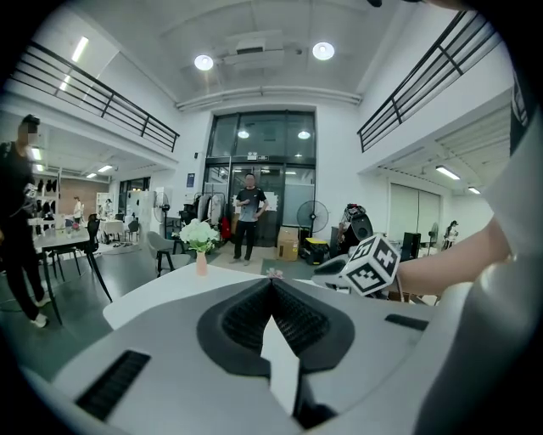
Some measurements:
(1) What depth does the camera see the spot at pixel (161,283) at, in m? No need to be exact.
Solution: 0.5
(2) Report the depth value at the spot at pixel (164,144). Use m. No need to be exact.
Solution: 3.5
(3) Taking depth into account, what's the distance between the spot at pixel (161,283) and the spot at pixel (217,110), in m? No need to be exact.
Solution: 5.7
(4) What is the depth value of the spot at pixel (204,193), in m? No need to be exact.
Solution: 4.3
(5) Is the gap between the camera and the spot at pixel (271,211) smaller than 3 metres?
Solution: no
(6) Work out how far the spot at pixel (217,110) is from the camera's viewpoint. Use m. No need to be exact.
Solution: 3.8
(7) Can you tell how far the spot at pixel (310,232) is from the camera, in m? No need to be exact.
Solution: 3.7
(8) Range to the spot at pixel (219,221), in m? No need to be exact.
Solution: 3.9
